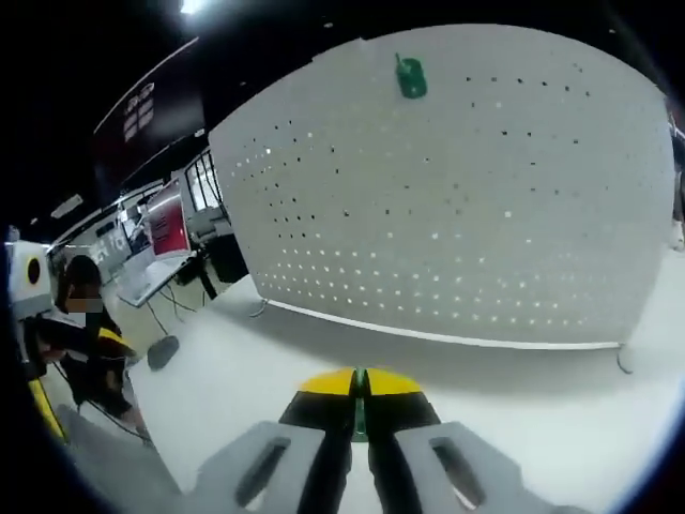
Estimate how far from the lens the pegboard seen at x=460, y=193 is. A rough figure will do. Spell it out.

Nineteen centimetres

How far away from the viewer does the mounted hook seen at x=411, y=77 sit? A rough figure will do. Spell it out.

Fifteen centimetres

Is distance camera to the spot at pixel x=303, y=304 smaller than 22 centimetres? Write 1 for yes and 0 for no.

0

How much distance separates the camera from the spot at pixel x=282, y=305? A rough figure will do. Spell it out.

Forty-five centimetres

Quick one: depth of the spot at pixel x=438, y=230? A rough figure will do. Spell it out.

Twenty-two centimetres

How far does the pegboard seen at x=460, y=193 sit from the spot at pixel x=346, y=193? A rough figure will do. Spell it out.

Thirteen centimetres

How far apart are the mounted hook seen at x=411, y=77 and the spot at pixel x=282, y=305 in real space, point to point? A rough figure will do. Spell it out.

Forty-four centimetres

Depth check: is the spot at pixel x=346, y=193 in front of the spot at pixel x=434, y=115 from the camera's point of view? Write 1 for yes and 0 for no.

0

